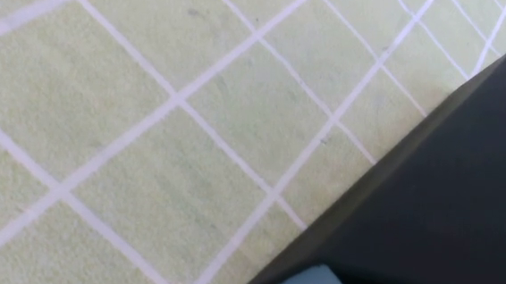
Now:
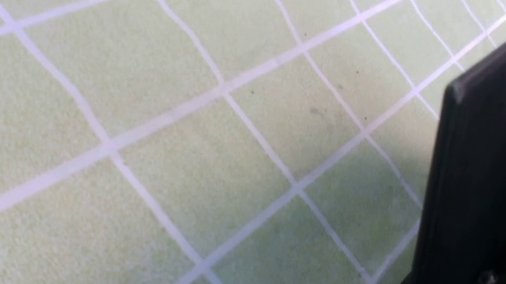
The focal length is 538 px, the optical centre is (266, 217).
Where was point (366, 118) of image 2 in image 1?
[257, 19]
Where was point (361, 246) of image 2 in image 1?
[259, 156]
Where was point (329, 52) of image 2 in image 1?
out of view
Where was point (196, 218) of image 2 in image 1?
[47, 137]
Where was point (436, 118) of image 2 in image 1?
[341, 19]
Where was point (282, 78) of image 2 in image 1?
out of view
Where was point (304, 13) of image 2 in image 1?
out of view
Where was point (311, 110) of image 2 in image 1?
[190, 12]
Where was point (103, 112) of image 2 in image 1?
out of view
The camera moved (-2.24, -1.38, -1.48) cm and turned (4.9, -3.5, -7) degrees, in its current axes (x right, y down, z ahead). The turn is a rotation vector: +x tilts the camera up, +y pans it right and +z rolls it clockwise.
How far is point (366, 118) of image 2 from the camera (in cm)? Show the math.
Same point in image 1: (257, 19)
Lens distortion: small
Corrected for the turn = (257, 19) rotated by (-4.9, 3.5, 7) degrees = (310, 72)
Disparity in x = 310 - 366 = -56 px
Pixels from centre = 310 - 266 = 44 px
Depth = (focal length * move right - pixels from centre * move ahead) / disparity = (538 * (-2.24) - 44 * (-1.48)) / (-56) = (-1205.12 - (-65.12)) / (-56) = -1140 / (-56) = 20.4 cm
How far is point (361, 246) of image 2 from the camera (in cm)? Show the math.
Same point in image 1: (259, 156)
Lens distortion: small
Corrected for the turn = (259, 156) rotated by (-4.9, 3.5, 7) degrees = (296, 204)
Disparity in x = 296 - 361 = -65 px
Pixels from centre = 296 - 266 = 30 px
Depth = (focal length * move right - pixels from centre * move ahead) / disparity = (538 * (-2.24) - 30 * (-1.48)) / (-65) = (-1205.12 - (-44.4)) / (-65) = -1160.72 / (-65) = 17.9 cm
